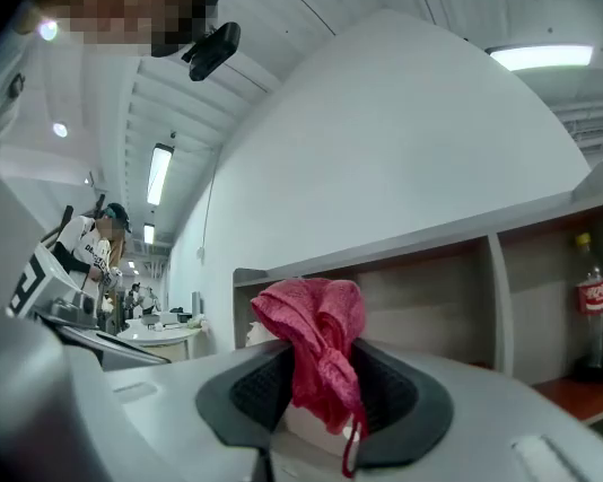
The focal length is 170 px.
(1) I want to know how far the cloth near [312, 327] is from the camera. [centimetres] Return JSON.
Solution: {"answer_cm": 8.7}
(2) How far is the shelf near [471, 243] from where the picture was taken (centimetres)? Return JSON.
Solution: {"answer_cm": 15.5}
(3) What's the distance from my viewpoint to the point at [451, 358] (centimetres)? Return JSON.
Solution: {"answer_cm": 19.9}
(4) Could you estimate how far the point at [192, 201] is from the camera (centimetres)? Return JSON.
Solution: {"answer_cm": 240.9}
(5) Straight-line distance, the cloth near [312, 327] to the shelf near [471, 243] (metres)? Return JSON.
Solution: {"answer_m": 0.224}
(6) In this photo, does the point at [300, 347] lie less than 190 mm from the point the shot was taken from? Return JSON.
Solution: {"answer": true}
